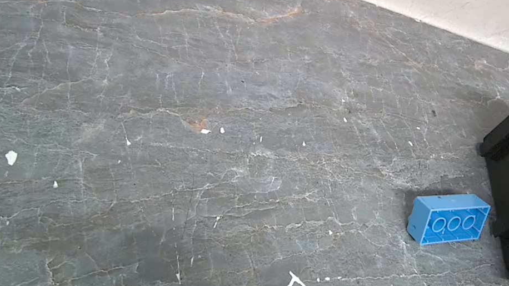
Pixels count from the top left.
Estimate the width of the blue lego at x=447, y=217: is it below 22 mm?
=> No.
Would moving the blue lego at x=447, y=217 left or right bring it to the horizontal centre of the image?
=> Left.
